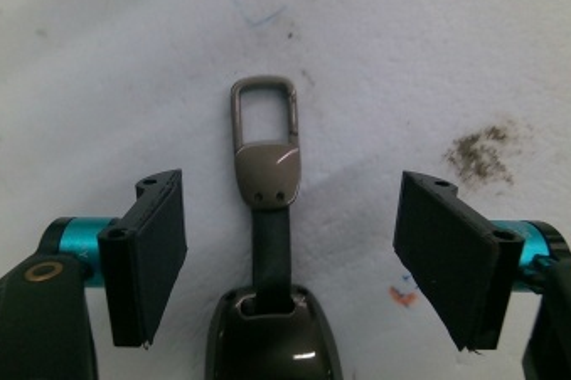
Q1. With the gripper camera fixed, should the stain seen at [477, 152] be shifted right or left to centre it horizontally?
A1. left

Q2. On the image's horizontal axis, does the stain seen at [477, 152] fall left or right of the grey metal key clip seen at [266, 160]?
A2. right

Q3. In the robot's view, is the grey metal key clip seen at [266, 160] narrower than 0.9 centimetres?
A3. No

